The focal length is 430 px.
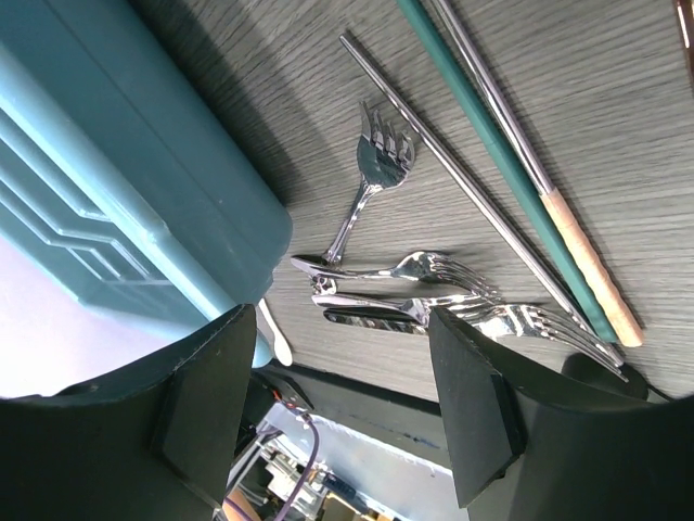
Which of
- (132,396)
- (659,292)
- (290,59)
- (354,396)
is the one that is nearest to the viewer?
(132,396)

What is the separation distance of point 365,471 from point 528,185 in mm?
672

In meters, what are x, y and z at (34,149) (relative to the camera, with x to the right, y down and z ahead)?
(-0.179, -0.063, 0.240)

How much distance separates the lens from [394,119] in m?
0.172

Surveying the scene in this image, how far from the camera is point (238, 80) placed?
21.1 cm

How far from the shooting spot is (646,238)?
0.478 feet

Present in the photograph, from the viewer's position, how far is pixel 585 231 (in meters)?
0.158

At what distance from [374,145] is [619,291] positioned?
0.383ft

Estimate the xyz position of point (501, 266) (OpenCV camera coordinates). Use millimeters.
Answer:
(71, 3, 197)

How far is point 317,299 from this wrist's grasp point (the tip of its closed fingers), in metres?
0.181

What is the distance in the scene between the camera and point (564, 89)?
12.8cm

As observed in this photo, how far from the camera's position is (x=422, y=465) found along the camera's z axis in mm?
485

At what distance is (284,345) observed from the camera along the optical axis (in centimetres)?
47.1

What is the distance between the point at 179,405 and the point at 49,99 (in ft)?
0.383

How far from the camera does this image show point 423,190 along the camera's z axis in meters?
0.191

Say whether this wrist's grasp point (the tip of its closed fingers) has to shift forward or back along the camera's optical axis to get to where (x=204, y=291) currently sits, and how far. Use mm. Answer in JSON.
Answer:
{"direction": "forward", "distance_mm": 22}

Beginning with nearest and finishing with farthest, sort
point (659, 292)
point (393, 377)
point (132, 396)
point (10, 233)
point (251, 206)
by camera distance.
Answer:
point (132, 396) < point (659, 292) < point (251, 206) < point (393, 377) < point (10, 233)

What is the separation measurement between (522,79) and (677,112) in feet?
0.141

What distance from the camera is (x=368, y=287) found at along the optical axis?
0.281 meters

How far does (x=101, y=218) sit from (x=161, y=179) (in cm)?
11.4

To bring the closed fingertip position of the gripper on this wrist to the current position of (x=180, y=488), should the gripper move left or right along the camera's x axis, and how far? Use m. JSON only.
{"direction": "left", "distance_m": 0.030}

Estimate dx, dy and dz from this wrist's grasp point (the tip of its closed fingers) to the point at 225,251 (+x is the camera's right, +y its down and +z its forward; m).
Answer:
(-0.054, -0.022, 0.047)

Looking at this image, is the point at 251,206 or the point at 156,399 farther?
the point at 251,206

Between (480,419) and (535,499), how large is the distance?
22 mm

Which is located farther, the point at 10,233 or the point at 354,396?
the point at 10,233

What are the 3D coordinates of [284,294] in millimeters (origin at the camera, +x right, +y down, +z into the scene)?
(-56, 30, 374)

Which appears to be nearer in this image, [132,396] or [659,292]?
[132,396]
